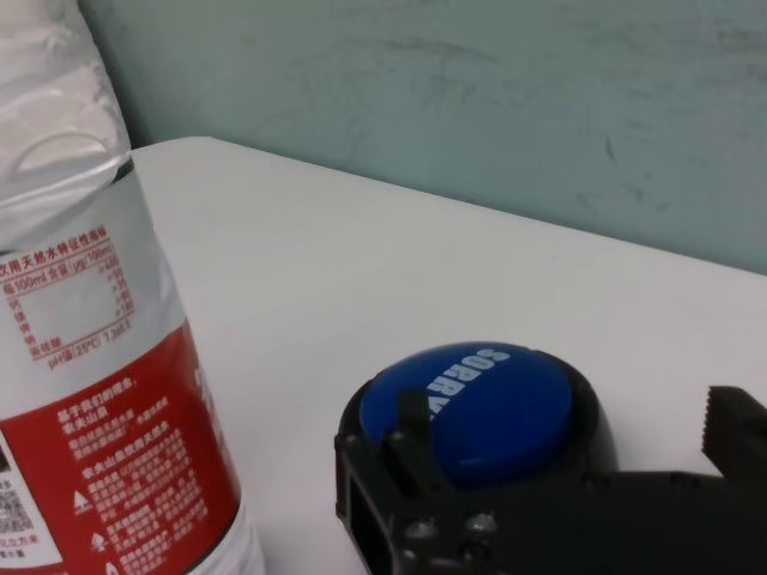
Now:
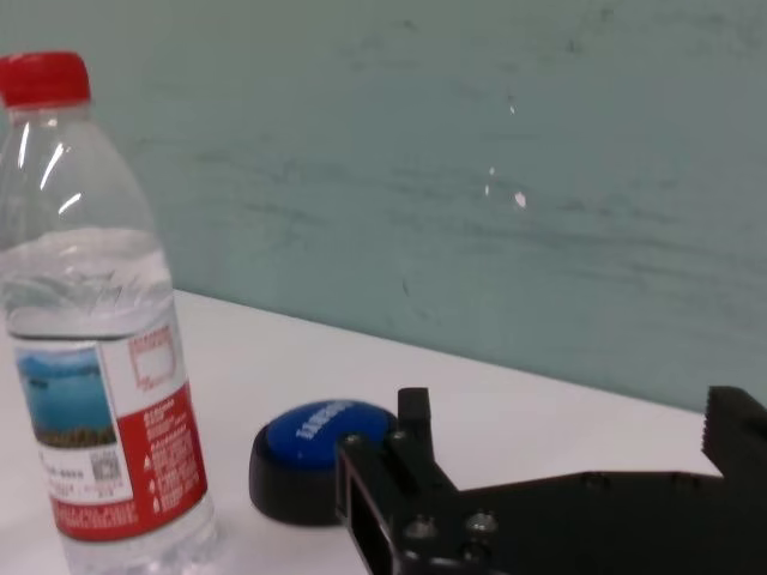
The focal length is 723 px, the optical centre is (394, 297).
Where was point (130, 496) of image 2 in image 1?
[56, 560]
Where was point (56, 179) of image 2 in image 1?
out of view
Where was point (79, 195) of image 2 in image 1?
out of view
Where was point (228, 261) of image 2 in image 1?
[371, 127]
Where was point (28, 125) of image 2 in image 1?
out of view
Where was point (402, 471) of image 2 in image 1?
on the gripper
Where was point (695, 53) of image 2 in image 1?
out of view
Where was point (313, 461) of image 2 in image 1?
hidden
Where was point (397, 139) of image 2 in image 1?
out of view
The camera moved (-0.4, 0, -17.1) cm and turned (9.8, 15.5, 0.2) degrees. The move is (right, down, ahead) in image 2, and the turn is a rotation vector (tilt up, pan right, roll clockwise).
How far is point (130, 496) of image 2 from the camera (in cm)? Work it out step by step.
In image 1: (56, 560)
Lens distortion: small
Corrected for the turn = (56, 560) rotated by (-9.8, -15.5, -0.2) degrees = (-275, 787)
Parallax in x = -275 - 130 = -405 px
Pixels from centre = -275 - 394 = -669 px
Depth = (focal length * move right - pixels from centre * move ahead) / parallax = (723 * (-0.4) - (-669) * (-17.1)) / (-405) = (-289.2 - 11439.9) / (-405) = -11729.1 / (-405) = 29.0 cm
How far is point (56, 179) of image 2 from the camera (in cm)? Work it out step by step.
In image 1: out of view, so can't triangulate
Estimated depth: about 25.9 cm
